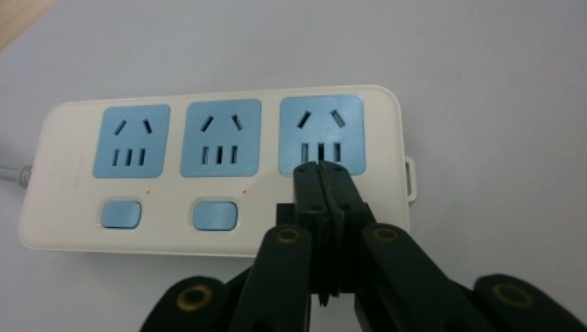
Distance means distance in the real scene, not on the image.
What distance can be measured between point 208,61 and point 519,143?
0.554ft

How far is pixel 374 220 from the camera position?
79mm

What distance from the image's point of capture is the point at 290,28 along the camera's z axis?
0.17 metres

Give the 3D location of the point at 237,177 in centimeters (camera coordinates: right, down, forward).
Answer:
(-2.3, 0.5, 12.2)

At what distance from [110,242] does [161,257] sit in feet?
0.10

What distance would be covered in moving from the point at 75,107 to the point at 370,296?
0.511 feet

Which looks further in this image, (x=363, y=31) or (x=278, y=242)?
(x=363, y=31)

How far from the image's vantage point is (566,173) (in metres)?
0.13

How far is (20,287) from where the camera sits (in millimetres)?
156

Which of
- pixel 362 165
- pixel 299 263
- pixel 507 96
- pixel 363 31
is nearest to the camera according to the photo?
pixel 299 263

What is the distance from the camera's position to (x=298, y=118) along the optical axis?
0.409ft

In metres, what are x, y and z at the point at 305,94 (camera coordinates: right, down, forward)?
(0.005, -0.030, 0.127)

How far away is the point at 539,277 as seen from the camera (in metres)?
0.12

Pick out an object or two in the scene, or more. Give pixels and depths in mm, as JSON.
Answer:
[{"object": "white power strip", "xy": [68, 172], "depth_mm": 135}]

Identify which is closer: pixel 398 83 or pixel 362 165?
pixel 362 165

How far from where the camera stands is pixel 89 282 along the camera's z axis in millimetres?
151

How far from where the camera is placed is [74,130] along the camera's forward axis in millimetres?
141
